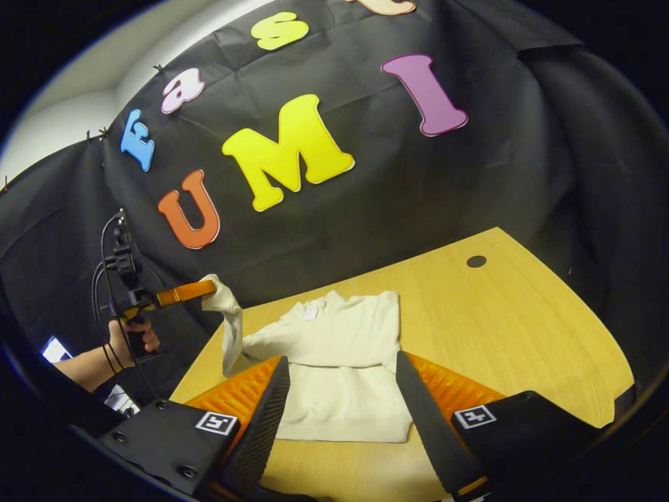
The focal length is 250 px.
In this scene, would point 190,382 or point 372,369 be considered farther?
point 190,382

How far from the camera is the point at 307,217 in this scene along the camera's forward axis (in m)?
0.732

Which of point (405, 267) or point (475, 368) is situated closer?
point (475, 368)

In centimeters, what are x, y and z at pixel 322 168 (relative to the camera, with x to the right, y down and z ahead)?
(-3.5, -26.6, 65.2)

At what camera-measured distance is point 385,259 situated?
75.3 cm

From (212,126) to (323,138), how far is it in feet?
1.356

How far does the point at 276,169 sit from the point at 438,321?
0.630 metres

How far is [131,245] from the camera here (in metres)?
0.893

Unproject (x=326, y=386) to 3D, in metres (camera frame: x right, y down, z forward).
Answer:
(-0.015, 0.280, 0.379)

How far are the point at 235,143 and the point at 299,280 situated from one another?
0.579 meters

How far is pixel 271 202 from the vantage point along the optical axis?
0.734 meters

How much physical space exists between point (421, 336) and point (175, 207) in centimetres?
98.1

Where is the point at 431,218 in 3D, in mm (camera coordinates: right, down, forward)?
(285, -109, 668)

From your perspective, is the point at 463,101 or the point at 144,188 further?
the point at 144,188

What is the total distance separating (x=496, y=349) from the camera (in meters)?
0.300

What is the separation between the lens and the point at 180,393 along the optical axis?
542mm

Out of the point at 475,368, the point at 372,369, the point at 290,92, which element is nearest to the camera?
the point at 475,368

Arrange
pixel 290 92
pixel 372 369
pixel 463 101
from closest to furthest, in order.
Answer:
pixel 372 369 < pixel 463 101 < pixel 290 92

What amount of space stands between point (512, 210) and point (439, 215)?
25.2 cm

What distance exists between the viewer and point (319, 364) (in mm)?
435

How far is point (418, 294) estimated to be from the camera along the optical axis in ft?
1.808

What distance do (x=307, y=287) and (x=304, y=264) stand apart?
0.357 ft

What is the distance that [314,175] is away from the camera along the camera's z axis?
2.185ft
